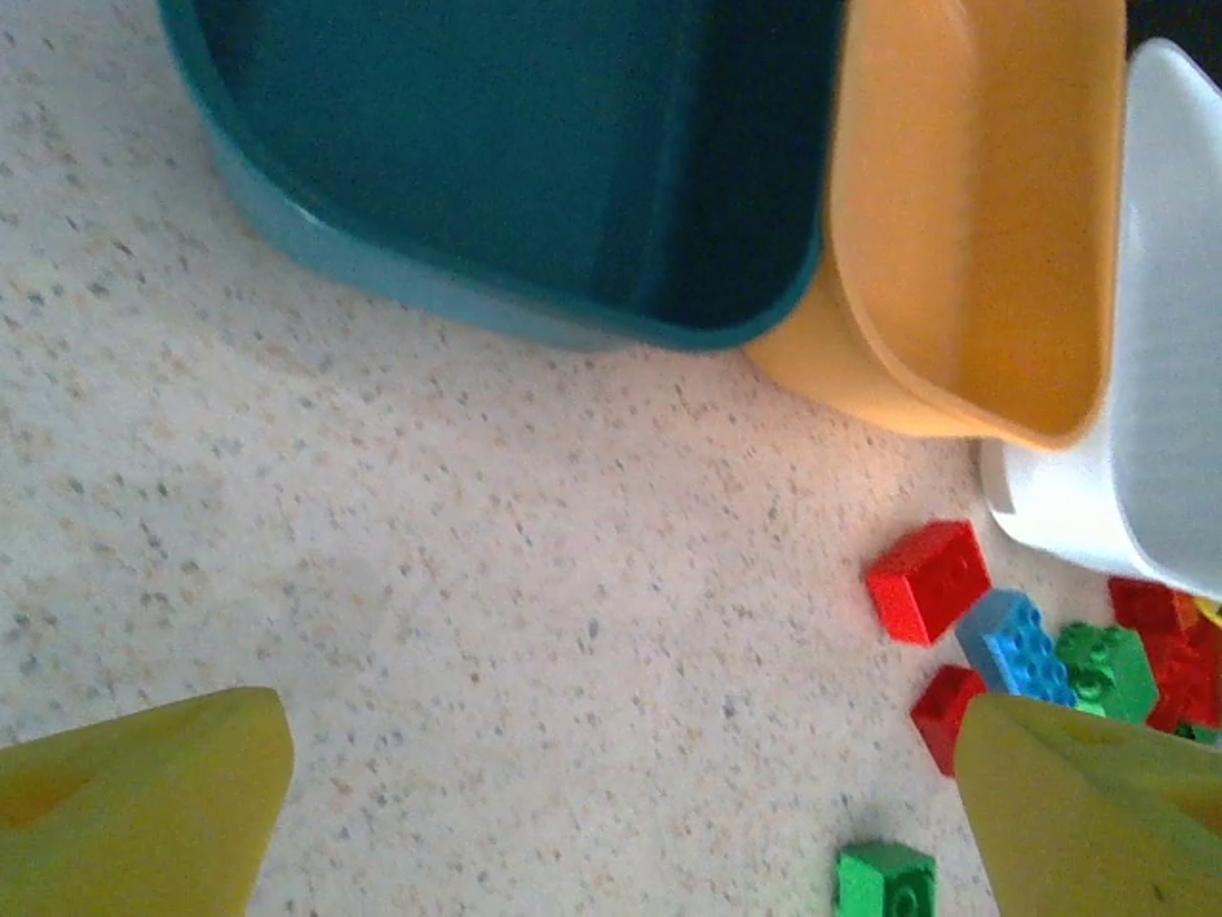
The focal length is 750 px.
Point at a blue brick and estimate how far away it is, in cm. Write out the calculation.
Position in the image: (1007, 648)
Edges: (981, 673), (1051, 639)
Size in the image = √((1051 − 981)² + (673 − 639)²) = 78 px
Real size ≈ 3.5 cm
Depth = focal length × real size / size in the image = 750 × 3.5 / 78 = 33.7 cm
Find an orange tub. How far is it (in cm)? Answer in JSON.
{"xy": [951, 316], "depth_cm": 33.2}
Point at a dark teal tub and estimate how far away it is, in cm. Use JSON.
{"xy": [566, 172], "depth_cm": 23.8}
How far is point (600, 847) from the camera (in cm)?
23.4
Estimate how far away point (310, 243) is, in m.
0.165
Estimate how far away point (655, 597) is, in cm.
25.0
